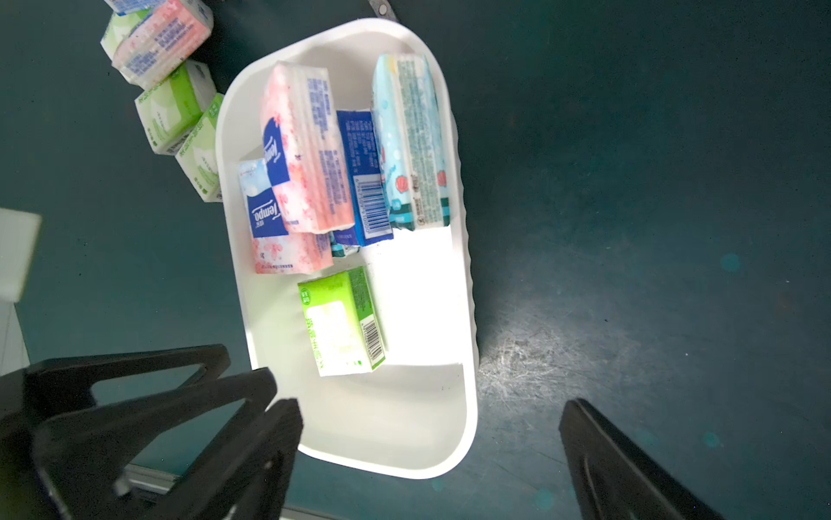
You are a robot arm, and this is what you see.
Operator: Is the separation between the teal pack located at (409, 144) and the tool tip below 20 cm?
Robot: yes
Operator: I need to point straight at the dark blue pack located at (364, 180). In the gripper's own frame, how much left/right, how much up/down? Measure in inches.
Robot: Go 1.6 in left and 1.8 in up.
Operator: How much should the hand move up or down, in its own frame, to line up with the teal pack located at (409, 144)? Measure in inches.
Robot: Move the gripper 2.8 in up.
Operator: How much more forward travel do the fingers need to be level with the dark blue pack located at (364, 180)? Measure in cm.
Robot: 11.6 cm ahead.
